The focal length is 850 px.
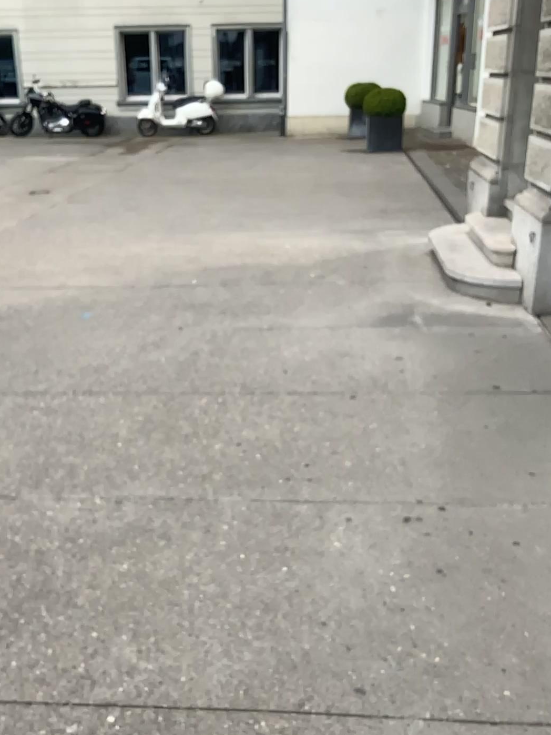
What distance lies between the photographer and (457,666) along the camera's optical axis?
2284mm

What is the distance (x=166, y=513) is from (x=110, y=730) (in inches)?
44.4

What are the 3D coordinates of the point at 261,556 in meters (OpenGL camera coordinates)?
(-0.05, -0.64, -2.84)

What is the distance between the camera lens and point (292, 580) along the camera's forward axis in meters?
2.70

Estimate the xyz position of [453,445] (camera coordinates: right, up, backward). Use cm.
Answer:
(76, -34, -366)

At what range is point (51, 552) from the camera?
2.88 m

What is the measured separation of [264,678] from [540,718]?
2.30ft

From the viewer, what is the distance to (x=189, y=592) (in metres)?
2.64

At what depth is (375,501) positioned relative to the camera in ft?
10.5

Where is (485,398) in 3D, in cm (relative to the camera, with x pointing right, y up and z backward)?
(102, -15, -417)

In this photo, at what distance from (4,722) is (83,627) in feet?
1.36

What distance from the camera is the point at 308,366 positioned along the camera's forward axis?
4.65m

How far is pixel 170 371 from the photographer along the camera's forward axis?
465 cm

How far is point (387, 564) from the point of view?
2.78 meters

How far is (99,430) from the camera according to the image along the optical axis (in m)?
3.91
